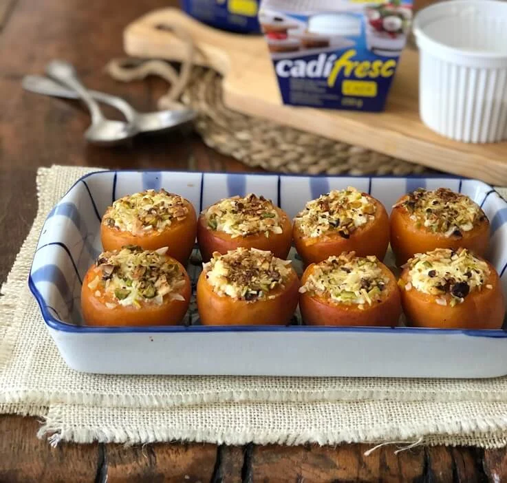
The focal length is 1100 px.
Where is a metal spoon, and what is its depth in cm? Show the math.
Location: (115, 102)
Opposite edges: (23, 80), (192, 120)
Span in pixels = √((192 - 23)² + (120 - 80)²) = 174 px
Real span ≈ 13.6 cm
Distance from the camera = focal length · real span / span in pixels = 1100 · 13.6 / 174 = 86.0 cm
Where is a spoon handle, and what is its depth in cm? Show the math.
Location: (71, 93)
Opposite edges: (23, 80), (137, 113)
Span in pixels = √((137 - 23)² + (113 - 80)²) = 119 px
Real span ≈ 9.8 cm
Distance from the camera = focal length · real span / span in pixels = 1100 · 9.8 / 119 = 90.6 cm
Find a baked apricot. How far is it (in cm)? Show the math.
Location: (135, 289)
Opposite edges: (81, 292), (190, 286)
Span in pixels = √((190 - 81)² + (292 - 286)²) = 109 px
Real span ≈ 6.2 cm
Distance from the camera = focal length · real span / span in pixels = 1100 · 6.2 / 109 = 62.6 cm
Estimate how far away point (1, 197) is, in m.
0.78
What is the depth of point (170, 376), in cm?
62.6
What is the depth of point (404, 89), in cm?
83.9
